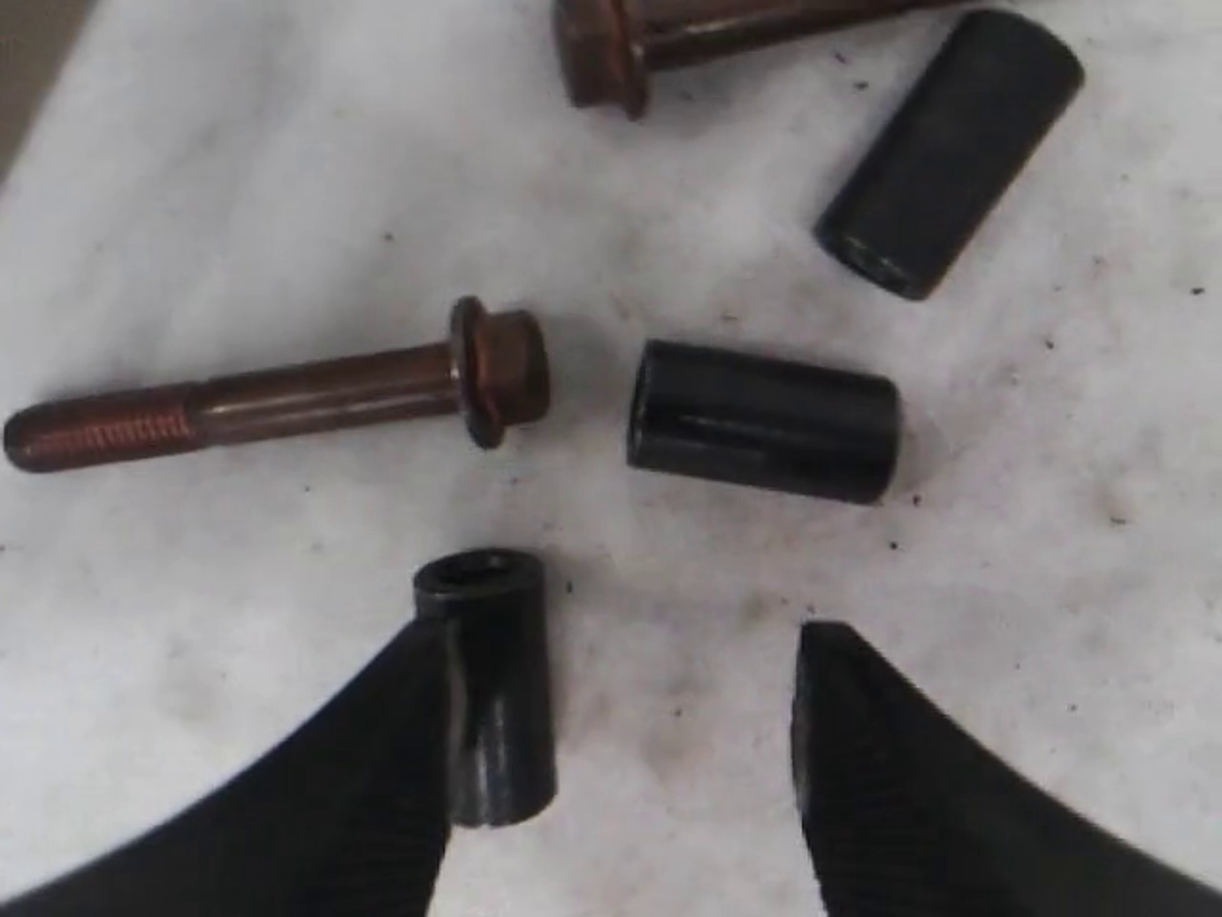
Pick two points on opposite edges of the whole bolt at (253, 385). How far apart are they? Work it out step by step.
Physical span ~ 6.6 cm
Endpoints: (79, 396), (548, 368)
Apparent span = sqrt((548 - 79)**2 + (396 - 368)**2) = 470 px
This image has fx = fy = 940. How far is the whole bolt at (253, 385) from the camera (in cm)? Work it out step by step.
Distance = focal length * physical span / apparent span = 940 * 6.6 / 470 = 13.2 cm
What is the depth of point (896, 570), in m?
0.140
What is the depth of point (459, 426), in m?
0.137
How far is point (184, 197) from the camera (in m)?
0.132
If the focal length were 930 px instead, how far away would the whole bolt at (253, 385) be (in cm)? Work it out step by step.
Distance = focal length * physical span / apparent span = 930 * 6.6 / 470 = 13.1 cm
